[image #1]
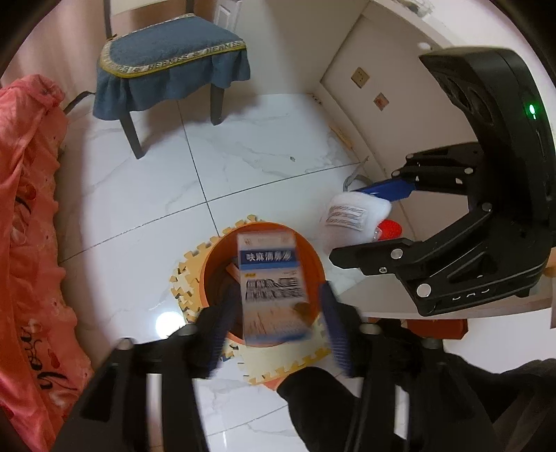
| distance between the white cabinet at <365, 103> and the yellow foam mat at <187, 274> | 100.0 centimetres |
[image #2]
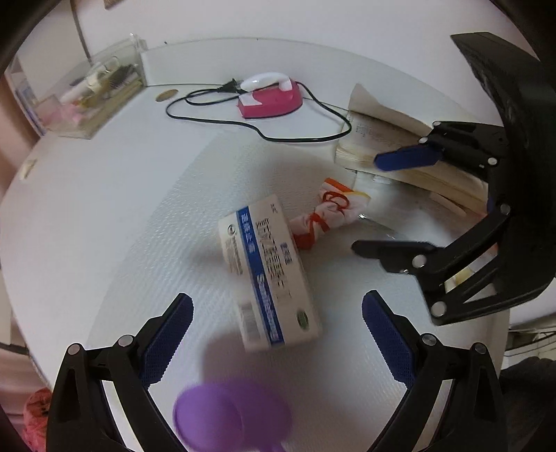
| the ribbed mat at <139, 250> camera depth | 18.5 centimetres |
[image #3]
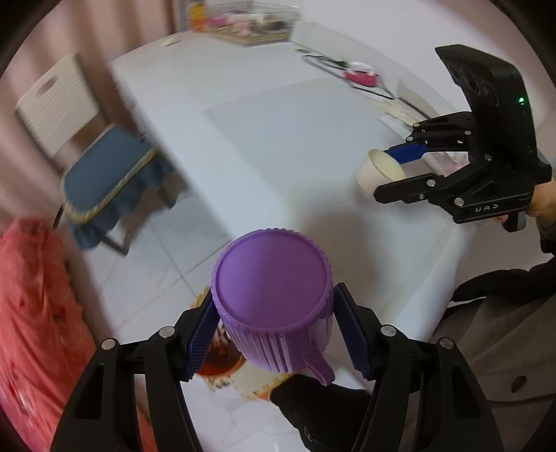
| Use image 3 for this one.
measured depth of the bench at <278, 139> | 30.2 centimetres |
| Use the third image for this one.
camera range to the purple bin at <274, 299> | 8.1 centimetres |
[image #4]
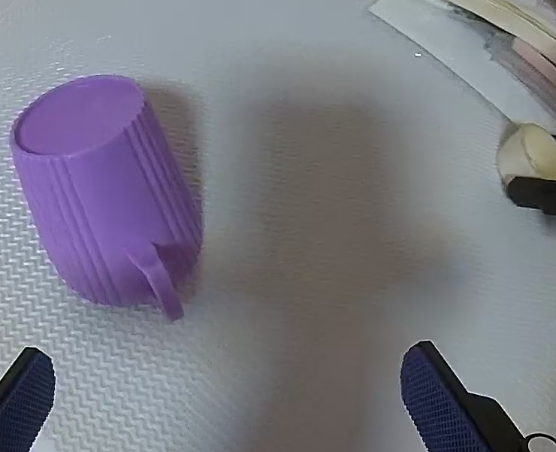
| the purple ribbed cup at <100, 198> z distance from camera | 14.5 centimetres |
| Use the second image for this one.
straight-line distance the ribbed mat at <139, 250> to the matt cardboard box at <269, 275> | 14.0 centimetres |
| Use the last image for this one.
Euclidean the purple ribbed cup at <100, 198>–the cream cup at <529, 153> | 22.4 centimetres |
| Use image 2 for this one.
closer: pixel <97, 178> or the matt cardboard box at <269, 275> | the matt cardboard box at <269, 275> |
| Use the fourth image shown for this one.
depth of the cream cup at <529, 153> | 23.3 centimetres |
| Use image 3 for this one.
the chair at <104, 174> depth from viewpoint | 59.2 centimetres |
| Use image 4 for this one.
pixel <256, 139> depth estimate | 22.5 centimetres |
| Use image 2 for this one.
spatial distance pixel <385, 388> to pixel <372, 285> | 9.9 centimetres |
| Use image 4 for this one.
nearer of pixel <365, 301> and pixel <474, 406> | pixel <474, 406> |
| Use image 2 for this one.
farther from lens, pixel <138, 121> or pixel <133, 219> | pixel <138, 121> |
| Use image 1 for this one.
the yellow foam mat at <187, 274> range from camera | 59.1 centimetres |
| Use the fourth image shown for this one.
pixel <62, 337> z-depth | 17.1 centimetres |
